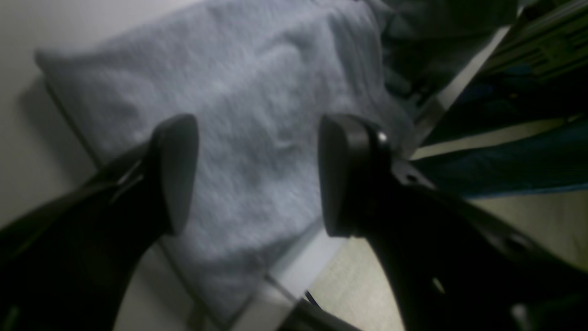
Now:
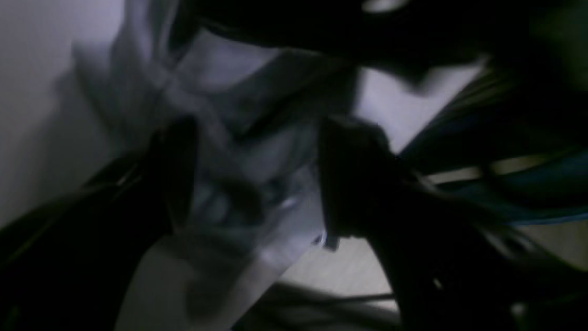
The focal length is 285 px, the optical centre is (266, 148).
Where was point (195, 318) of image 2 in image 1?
out of view
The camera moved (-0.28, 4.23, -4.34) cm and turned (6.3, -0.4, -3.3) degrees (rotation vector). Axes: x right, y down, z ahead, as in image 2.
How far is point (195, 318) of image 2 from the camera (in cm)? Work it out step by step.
In image 1: out of view, so can't triangulate
Estimated depth: about 19.9 cm
